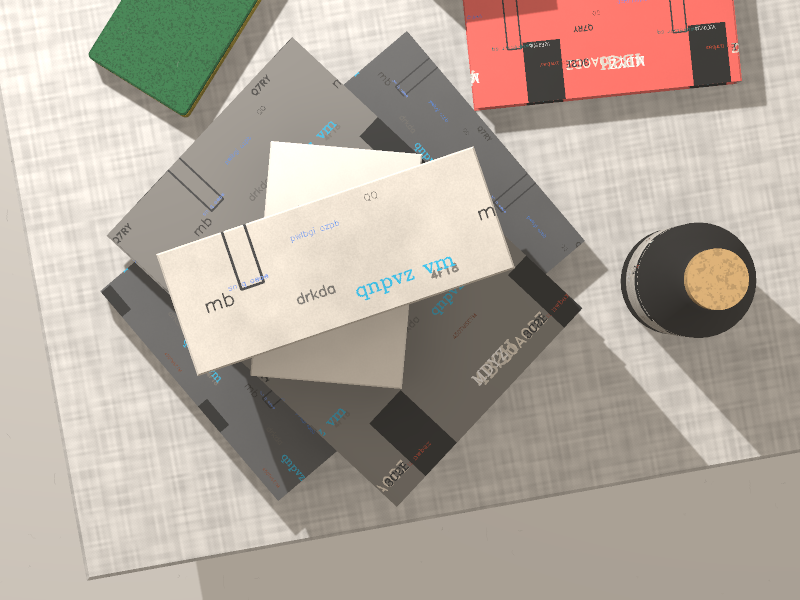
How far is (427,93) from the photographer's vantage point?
1.625m

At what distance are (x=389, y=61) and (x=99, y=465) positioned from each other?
0.281m

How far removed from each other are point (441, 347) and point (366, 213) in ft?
0.894

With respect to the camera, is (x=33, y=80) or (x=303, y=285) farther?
(x=33, y=80)

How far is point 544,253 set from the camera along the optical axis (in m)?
1.625

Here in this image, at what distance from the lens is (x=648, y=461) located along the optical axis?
5.414ft

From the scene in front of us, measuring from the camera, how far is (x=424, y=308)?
63.20 inches

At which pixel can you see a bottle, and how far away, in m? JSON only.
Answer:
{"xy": [689, 280], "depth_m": 1.419}

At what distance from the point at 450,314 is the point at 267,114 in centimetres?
14.9

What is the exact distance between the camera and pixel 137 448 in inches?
64.97

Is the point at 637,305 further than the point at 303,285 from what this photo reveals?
Yes

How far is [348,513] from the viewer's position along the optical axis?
1.650m

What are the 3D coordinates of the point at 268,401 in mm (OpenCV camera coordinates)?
(-73, 57, 1625)

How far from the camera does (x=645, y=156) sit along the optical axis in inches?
64.96

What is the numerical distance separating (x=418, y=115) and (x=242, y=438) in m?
0.205

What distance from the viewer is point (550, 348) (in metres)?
1.650

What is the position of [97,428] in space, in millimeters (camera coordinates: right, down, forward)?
(-171, 73, 1650)
